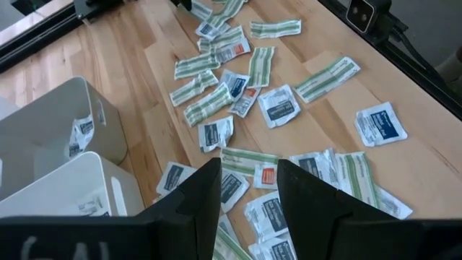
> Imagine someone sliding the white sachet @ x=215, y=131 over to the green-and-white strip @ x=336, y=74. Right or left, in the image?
right
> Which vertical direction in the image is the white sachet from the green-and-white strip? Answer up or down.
down
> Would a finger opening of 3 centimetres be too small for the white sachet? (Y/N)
Y
